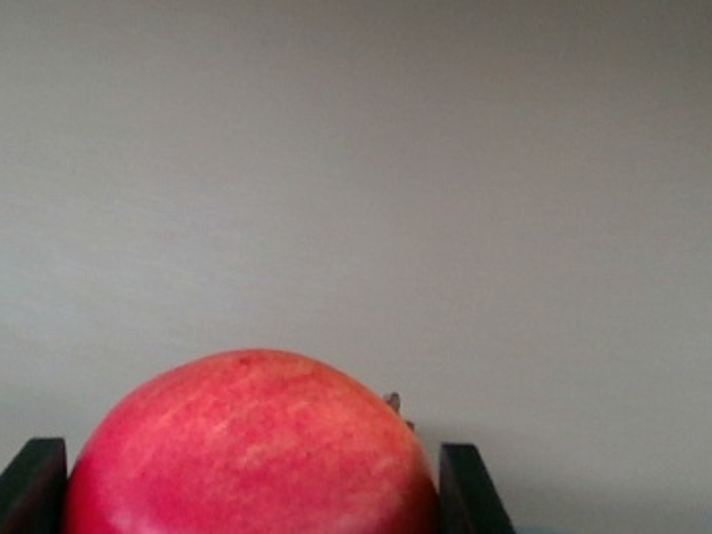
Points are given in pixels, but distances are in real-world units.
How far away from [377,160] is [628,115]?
0.105 m

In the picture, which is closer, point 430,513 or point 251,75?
point 430,513

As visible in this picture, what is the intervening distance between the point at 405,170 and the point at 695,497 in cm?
16.0

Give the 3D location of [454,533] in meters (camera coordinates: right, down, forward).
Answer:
(0.017, 0.046, 0.138)

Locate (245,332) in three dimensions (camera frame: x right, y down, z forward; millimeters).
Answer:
(-44, 25, 300)

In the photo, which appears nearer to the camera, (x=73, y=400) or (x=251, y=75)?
(x=73, y=400)

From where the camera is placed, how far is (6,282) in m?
0.302

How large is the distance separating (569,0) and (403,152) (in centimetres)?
9.9

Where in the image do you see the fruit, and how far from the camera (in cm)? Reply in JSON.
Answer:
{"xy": [247, 507], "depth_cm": 12.7}

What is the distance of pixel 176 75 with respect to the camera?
31.6 centimetres

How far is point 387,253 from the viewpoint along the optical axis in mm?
305

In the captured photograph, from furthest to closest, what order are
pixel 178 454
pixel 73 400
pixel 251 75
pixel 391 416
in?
pixel 251 75 > pixel 73 400 > pixel 391 416 > pixel 178 454

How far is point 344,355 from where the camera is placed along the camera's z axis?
299 mm

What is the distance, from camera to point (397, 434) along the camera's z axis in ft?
0.490

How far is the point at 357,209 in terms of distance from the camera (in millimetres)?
308

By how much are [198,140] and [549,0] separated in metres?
0.161

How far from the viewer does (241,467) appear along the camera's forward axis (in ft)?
0.430

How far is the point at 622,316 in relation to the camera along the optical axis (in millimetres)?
302
